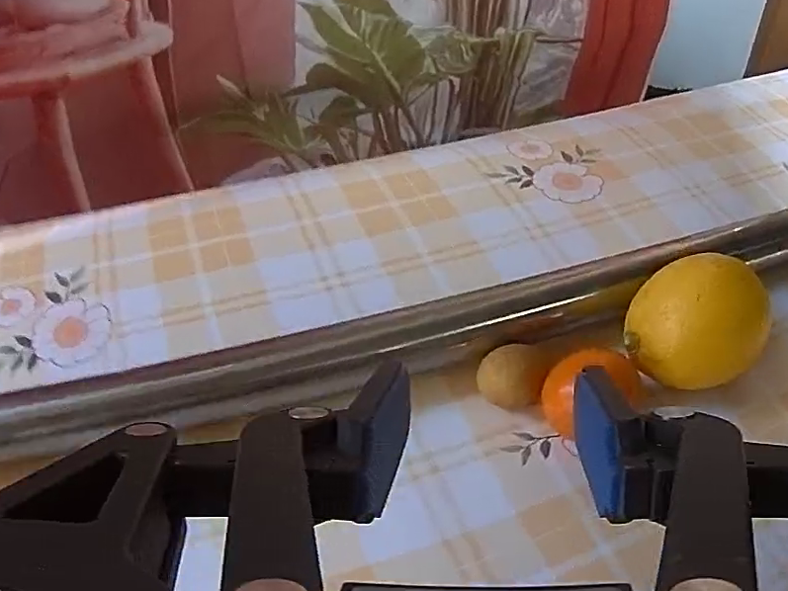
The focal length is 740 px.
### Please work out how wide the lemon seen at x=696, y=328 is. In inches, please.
around 2.3 inches

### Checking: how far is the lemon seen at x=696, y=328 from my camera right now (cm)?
around 27.4 centimeters

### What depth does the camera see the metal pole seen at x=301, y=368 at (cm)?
around 26.2 centimeters

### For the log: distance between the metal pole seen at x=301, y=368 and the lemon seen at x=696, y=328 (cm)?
around 15.0 centimeters

